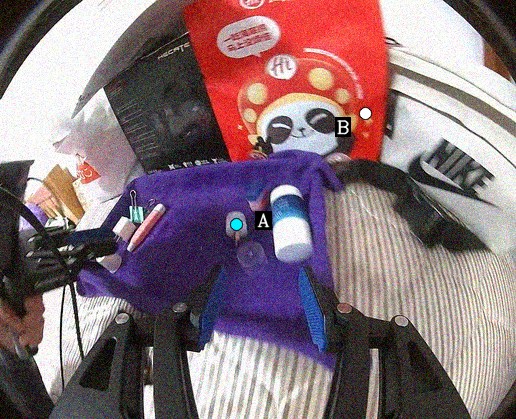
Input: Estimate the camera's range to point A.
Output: 208 millimetres
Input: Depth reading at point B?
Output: 198 millimetres
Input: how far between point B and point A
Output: 209 millimetres
